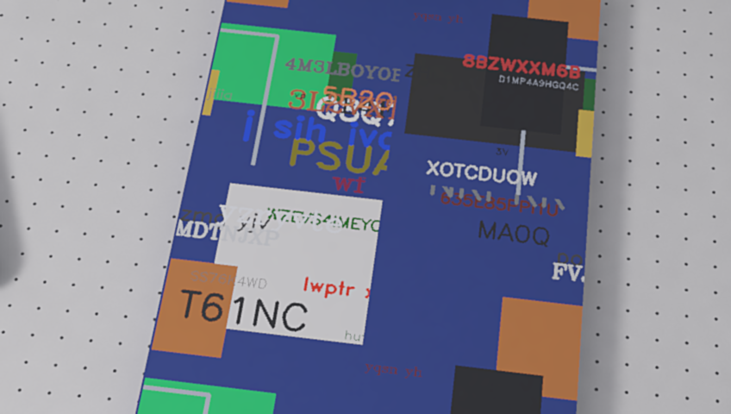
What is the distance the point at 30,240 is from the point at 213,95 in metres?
0.080

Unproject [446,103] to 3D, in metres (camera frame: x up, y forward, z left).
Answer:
(0.036, 0.507, -0.028)

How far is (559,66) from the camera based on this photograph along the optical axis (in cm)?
51.5

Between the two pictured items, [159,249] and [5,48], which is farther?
[5,48]

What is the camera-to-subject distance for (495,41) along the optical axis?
0.520 m

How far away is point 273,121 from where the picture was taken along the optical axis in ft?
1.650

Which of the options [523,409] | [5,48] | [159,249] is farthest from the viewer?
[5,48]

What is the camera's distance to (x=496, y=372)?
0.458 metres

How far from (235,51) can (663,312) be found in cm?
17.4

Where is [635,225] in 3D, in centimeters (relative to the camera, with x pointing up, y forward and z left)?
(-0.6, 49.5, -9.2)

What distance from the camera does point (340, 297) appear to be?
1.542ft

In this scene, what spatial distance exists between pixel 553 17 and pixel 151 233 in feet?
0.537

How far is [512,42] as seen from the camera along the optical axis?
52.0 cm

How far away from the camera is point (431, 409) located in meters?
0.452

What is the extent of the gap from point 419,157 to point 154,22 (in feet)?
0.378

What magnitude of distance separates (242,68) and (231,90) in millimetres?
10

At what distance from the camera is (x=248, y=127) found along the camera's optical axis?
0.502 m

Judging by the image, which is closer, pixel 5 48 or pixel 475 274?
pixel 475 274

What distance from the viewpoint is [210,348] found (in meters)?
0.461

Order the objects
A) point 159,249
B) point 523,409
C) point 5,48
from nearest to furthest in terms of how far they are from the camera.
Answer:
point 523,409 < point 159,249 < point 5,48

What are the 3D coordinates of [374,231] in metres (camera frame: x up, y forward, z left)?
(-0.008, 0.482, -0.003)

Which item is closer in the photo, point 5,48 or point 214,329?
point 214,329

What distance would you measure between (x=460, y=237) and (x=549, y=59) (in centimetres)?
7.9
